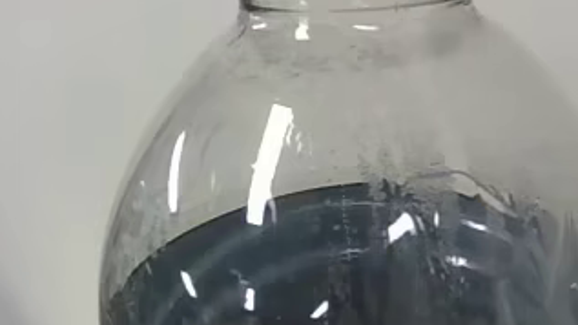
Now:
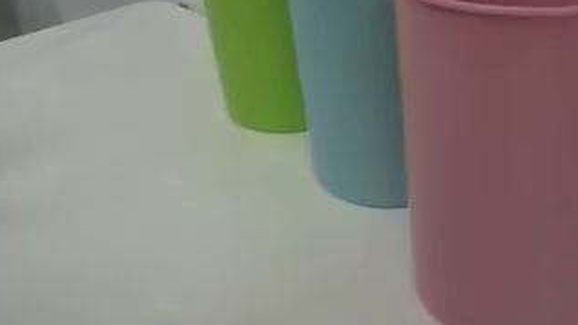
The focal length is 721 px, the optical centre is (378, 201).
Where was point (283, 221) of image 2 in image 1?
out of view
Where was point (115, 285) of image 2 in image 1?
out of view
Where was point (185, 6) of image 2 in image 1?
out of view
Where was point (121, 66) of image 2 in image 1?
out of view
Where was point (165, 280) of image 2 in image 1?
out of view
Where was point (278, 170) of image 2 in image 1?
out of view
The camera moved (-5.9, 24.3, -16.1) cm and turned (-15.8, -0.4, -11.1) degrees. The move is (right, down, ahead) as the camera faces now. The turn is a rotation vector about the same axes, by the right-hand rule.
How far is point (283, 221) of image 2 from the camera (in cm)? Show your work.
Match in image 1: out of view, so can't triangulate
Depth by eye ≈ 59.2 cm
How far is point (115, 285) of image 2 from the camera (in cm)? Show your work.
Match in image 1: out of view, so can't triangulate
Depth by eye ≈ 53.4 cm
